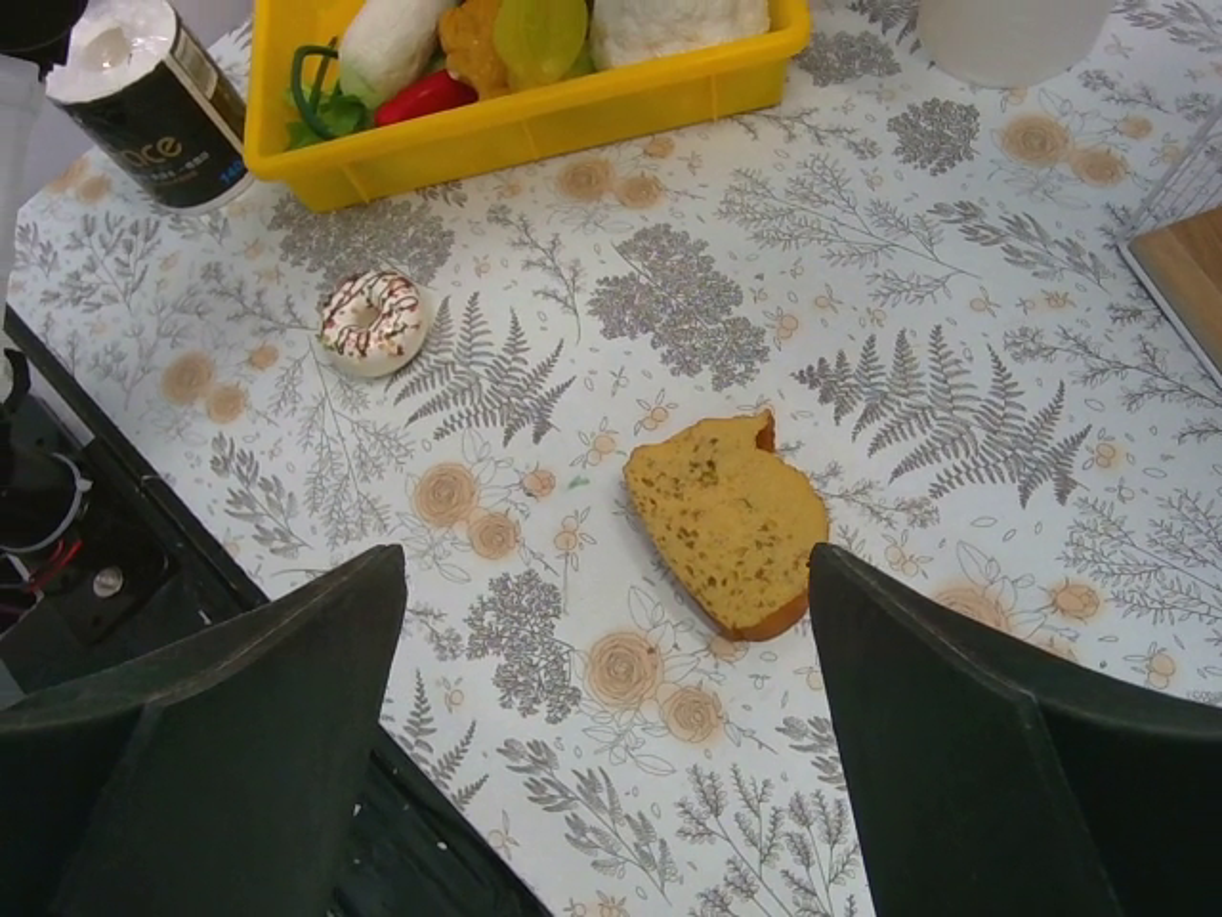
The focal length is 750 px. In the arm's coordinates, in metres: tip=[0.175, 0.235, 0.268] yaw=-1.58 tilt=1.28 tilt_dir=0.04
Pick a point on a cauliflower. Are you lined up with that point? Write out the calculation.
Cauliflower: pixel (631, 29)
Going straight down, the gripper lands at: (697, 699)
Error right in the picture ≈ -0.018 m
Error up in the picture ≈ 0.390 m
Picture right, in the arm's axes = (cos(yaw), sin(yaw)) = (cos(-1.58), sin(-1.58)) = (-0.009, -1.000)
Picture up, in the arm's axes = (-sin(yaw), cos(yaw)) = (1.000, -0.009)
Move = error right · picture right + error up · picture up = -0.018 · (-0.009, -1.000) + 0.390 · (1.000, -0.009) = (0.390, 0.014) m
New position = tip + move = (0.175, 0.235) + (0.390, 0.014) = (0.565, 0.249) m
Length of the move = √(0.390² + 0.014²) = 0.390 m
Lined up (within 0.02 m)? 0.390 ≥ 0.02, so no
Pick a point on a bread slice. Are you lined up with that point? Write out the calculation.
Bread slice: pixel (736, 520)
Going straight down, the gripper lands at: (697, 699)
Error right in the picture ≈ 0.025 m
Error up in the picture ≈ 0.084 m
Picture right, in the arm's axes = (cos(yaw), sin(yaw)) = (cos(-1.58), sin(-1.58)) = (-0.009, -1.000)
Picture up, in the arm's axes = (-sin(yaw), cos(yaw)) = (1.000, -0.009)
Move = error right · picture right + error up · picture up = 0.025 · (-0.009, -1.000) + 0.084 · (1.000, -0.009) = (0.084, -0.026) m
New position = tip + move = (0.175, 0.235) + (0.084, -0.026) = (0.259, 0.209) m
Length of the move = √(0.084² + (-0.026)²) = 0.088 m
Lined up (within 0.02 m)? 0.088 ≥ 0.02, so no
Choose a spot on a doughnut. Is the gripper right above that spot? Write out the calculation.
Doughnut: pixel (375, 319)
Going straight down, the gripper lands at: (697, 699)
Error right in the picture ≈ -0.190 m
Error up in the picture ≈ 0.229 m
Picture right, in the arm's axes = (cos(yaw), sin(yaw)) = (cos(-1.58), sin(-1.58)) = (-0.009, -1.000)
Picture up, in the arm's axes = (-sin(yaw), cos(yaw)) = (1.000, -0.009)
Move = error right · picture right + error up · picture up = -0.190 · (-0.009, -1.000) + 0.229 · (1.000, -0.009) = (0.231, 0.188) m
New position = tip + move = (0.175, 0.235) + (0.231, 0.188) = (0.406, 0.423) m
Length of the move = √(0.231² + 0.188²) = 0.298 m
Lined up (within 0.02 m)? 0.298 ≥ 0.02, so no
